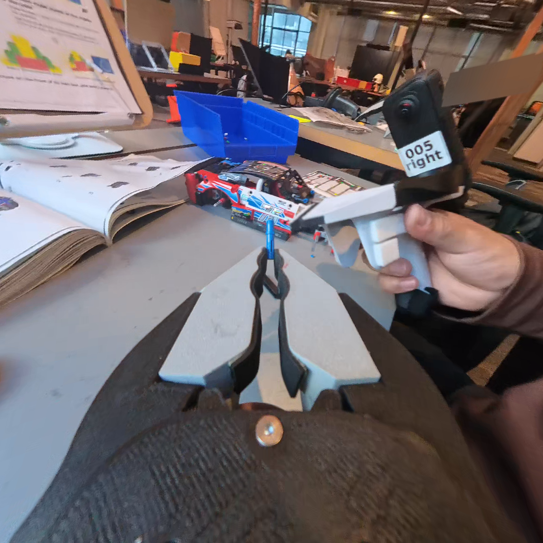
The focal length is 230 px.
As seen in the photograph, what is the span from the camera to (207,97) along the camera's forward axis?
649 millimetres

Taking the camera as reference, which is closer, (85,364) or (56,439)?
(56,439)

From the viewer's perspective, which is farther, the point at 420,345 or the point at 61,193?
the point at 420,345

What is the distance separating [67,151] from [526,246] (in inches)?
27.58

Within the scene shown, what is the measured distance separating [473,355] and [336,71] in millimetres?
5551

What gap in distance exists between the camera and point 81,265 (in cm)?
24.3

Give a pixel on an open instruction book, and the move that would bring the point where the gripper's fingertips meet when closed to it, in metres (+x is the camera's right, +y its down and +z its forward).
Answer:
(73, 202), offset (-0.232, -0.066, 0.115)

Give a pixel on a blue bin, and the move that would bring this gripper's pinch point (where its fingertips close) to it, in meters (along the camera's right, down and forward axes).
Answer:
(238, 129), offset (-0.108, -0.450, 0.593)

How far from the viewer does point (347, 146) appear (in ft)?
1.995

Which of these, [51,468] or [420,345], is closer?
[51,468]

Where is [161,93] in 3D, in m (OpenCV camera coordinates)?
(-1.121, -1.816, 2.324)

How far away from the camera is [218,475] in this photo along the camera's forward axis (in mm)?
43

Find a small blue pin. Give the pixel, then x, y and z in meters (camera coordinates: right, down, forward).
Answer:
(269,236), at (-0.001, -0.022, 0.146)

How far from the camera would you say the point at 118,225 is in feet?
0.916

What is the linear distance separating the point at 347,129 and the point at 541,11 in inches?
271.68

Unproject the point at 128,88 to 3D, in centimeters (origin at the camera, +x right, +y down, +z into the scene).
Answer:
(-28.7, -36.7, 45.6)

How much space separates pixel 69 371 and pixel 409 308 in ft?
0.924

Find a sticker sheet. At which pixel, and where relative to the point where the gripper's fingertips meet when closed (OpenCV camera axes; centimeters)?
[332, 183], offset (14.6, -19.6, 39.5)

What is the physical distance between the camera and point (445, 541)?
3.7cm

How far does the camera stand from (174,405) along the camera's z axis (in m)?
0.058

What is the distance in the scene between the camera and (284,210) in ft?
1.082
